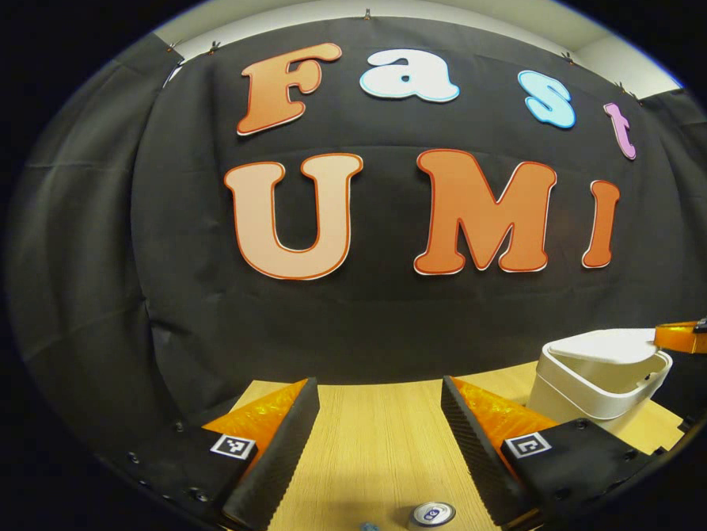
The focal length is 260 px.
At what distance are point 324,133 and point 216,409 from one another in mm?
870

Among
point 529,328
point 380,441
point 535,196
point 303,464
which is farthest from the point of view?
point 529,328

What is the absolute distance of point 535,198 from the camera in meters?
0.486

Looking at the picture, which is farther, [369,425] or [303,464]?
[369,425]

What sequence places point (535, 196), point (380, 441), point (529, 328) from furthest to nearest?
1. point (529, 328)
2. point (535, 196)
3. point (380, 441)

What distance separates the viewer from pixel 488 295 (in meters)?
0.554

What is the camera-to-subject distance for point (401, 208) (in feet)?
1.682

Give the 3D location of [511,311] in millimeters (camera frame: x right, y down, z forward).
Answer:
(416, 136, 564)

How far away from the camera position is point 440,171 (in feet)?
1.597

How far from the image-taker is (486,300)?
1.831 feet

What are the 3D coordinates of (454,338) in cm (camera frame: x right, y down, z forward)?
(25.8, 21.3, 58.7)

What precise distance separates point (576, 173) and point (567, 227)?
187 millimetres

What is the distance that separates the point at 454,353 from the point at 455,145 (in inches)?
23.18

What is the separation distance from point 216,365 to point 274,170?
0.586 m

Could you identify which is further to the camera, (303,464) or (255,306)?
(255,306)

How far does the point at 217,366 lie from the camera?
0.580m

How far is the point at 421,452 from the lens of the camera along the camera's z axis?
14.66 inches

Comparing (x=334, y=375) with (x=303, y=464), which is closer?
(x=303, y=464)

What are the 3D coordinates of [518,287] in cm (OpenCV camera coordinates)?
(42.1, 6.0, 54.7)

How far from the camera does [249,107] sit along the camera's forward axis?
1.579 feet

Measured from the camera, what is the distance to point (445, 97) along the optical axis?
445 millimetres

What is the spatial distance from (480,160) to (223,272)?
26.43 inches

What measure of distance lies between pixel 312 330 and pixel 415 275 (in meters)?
0.286
